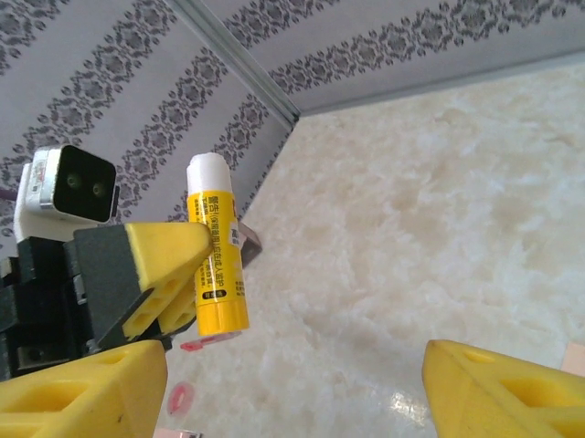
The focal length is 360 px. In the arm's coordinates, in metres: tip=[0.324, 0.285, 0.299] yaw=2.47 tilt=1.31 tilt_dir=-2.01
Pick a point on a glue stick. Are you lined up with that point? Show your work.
Glue stick: pixel (220, 298)
Where the gripper would land if lowered vertically: below the picture
Offset right in the picture ≈ -0.063 m
Offset up in the picture ≈ 0.053 m
Picture right, in the arm's axes = (cos(yaw), sin(yaw)) = (cos(2.47), sin(2.47)) = (-0.783, 0.622)
Picture up, in the arm's axes = (-sin(yaw), cos(yaw)) = (-0.622, -0.783)
Move = offset right · picture right + offset up · picture up = -0.063 · (-0.783, 0.622) + 0.053 · (-0.622, -0.783) = (0.016, -0.081) m
New position = tip + move = (0.324, 0.285) + (0.016, -0.081) = (0.340, 0.204) m
Distance to move = √(0.016² + (-0.081)²) = 0.083 m
Lined up (within 0.02 m)? 0.083 ≥ 0.02, so no
